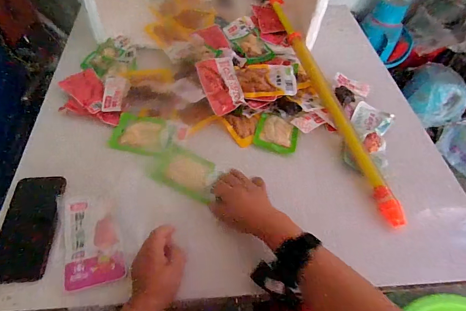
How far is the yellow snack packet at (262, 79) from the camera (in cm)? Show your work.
Endpoints: (239, 84), (296, 77)
True size: about 11.9 cm
Size in the image = sqrt((296 - 239)^2 + (84 - 77)^2) = 57 px
Focal length: about 300 px
Depth = focal length * true size / size in the image = 300 * 11.9 / 57 = 62.6 cm
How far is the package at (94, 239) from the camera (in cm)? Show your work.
Endpoints: (91, 198), (91, 288)
True size: about 13.8 cm
Size in the image = 288 - 198 = 90 px
Depth = focal length * true size / size in the image = 300 * 13.8 / 90 = 46.0 cm
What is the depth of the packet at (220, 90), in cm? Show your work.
Endpoints: (212, 58), (230, 113)
True size: about 11.8 cm
Size in the image = sqrt((230 - 212)^2 + (113 - 58)^2) = 58 px
Depth = focal length * true size / size in the image = 300 * 11.8 / 58 = 61.0 cm
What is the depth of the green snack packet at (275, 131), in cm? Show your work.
Endpoints: (255, 128), (297, 141)
True size: about 8.9 cm
Size in the image = sqrt((297 - 255)^2 + (141 - 128)^2) = 44 px
Depth = focal length * true size / size in the image = 300 * 8.9 / 44 = 60.7 cm
